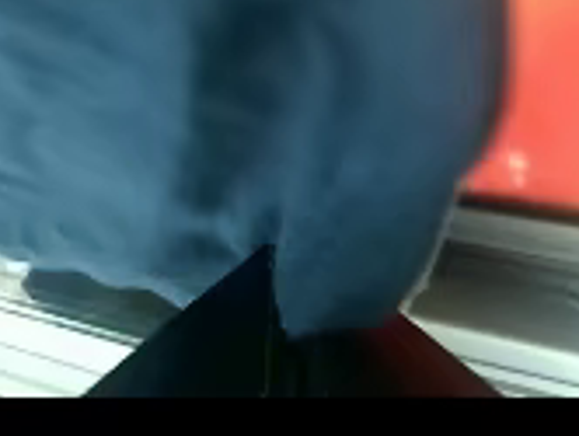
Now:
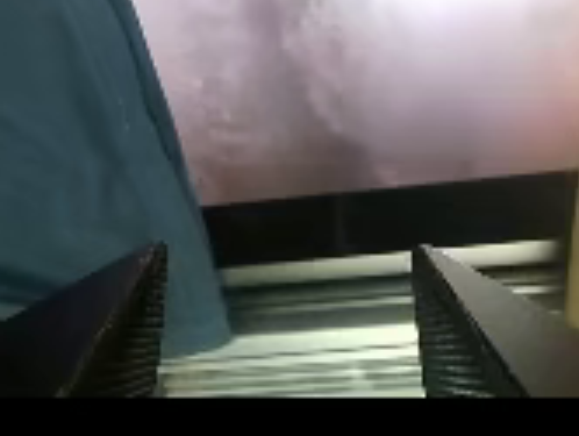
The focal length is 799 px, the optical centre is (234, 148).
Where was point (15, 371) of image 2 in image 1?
on the gripper
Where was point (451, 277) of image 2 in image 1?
on the gripper
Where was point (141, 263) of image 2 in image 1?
on the gripper
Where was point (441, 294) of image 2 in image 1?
on the gripper
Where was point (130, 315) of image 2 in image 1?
on the gripper
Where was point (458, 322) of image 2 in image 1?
on the gripper
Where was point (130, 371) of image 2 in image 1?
on the gripper
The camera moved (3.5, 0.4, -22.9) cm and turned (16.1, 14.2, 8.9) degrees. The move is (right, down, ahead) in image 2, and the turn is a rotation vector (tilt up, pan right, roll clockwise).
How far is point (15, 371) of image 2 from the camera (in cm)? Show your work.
Same point in image 1: it moves with the camera, so can't triangulate
Estimated depth ≈ 10.4 cm
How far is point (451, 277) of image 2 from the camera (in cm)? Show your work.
Same point in image 1: it moves with the camera, so can't triangulate
Estimated depth ≈ 14.4 cm
